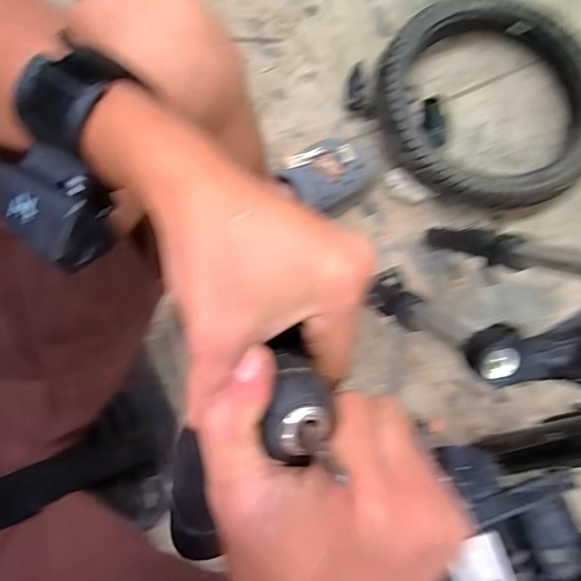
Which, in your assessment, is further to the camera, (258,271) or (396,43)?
(396,43)

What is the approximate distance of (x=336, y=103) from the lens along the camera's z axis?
2.414 ft

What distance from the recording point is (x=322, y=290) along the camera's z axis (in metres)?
0.17

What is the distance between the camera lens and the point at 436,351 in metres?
0.68

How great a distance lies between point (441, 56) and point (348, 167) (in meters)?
0.29

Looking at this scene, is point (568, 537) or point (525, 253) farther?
point (568, 537)

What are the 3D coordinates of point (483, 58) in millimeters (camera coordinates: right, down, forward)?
(335, -403, 748)

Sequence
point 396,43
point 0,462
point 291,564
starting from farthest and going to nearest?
point 396,43 > point 0,462 > point 291,564

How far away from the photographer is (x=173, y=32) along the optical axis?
259 millimetres

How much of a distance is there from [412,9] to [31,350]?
79.2 cm

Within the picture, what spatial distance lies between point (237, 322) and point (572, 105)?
0.82 meters

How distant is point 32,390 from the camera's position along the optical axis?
0.36 m

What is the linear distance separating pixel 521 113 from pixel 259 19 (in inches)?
19.24

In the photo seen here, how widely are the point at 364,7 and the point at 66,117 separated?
0.75 metres

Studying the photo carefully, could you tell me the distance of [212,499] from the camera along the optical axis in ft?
0.53

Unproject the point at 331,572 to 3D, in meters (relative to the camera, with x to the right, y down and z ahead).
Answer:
(0.014, 0.093, 0.148)

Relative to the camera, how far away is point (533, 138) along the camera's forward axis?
2.407 ft

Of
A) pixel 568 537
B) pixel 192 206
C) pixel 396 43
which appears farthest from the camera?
pixel 396 43

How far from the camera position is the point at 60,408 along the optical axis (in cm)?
37.6

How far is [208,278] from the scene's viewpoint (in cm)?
17.8

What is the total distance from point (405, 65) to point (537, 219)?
0.33m

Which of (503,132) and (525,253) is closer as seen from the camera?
(525,253)

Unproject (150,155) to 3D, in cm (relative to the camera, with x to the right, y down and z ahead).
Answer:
(-5.9, -5.7, 18.7)
